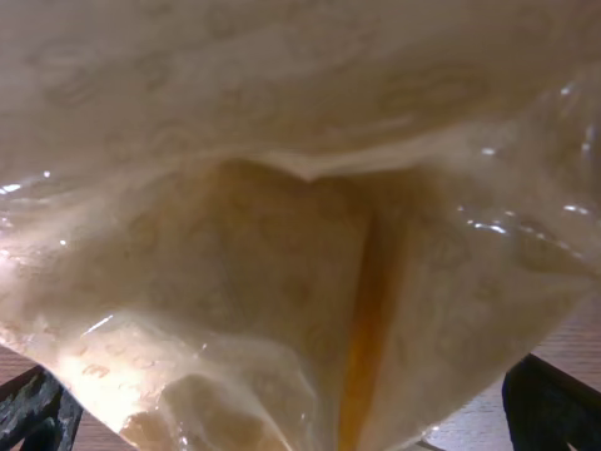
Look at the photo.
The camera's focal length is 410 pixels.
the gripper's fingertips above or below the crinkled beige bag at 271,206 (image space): Below.
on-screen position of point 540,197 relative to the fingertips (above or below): Above.
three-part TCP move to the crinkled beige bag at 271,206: 0.3 centimetres to the left / 5.2 centimetres up / 2.4 centimetres back.
